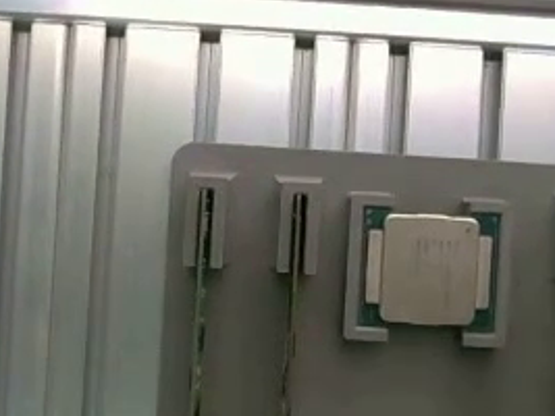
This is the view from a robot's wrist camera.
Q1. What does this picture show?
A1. A grey panel with holders for a square metal-topped chip and two thin upright boards, in front of a ribbed silvery metal surface.

Q2. Estimate depth: pixel (308,42). Measure in inches.
A2. ~13.8 inches.

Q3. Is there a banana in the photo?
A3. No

Q4. If I'm looking through this camera, how far away is the CPU located at (429,267), in inches?
A4. ~12.8 inches.

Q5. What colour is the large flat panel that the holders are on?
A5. Grey

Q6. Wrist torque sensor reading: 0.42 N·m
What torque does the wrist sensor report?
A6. 0.42 N·m

Q7. Report the depth value at pixel (287,125). Measure in inches.
A7. ~13.6 inches.

